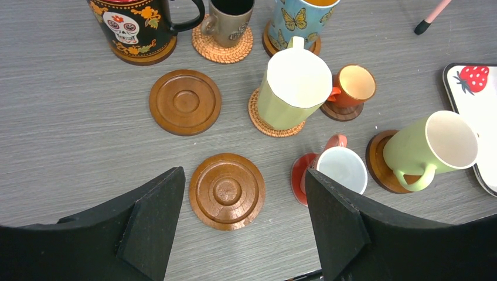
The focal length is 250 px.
In the frame, is the pale green mug at <421, 151> to the right or to the left of the dark mug at <140, 30>?

right

Take the pale green mug at <421, 151> as the reference point: in the frame, is the small orange cup at <354, 90> up or down from it?

up

To put the dark mug at <140, 30> where the small orange cup at <354, 90> is, should it go right or left in the photo?

right

On screen, is the small orange cup at <354, 90> positioned down or up compared with the dark mug at <140, 30>?

down

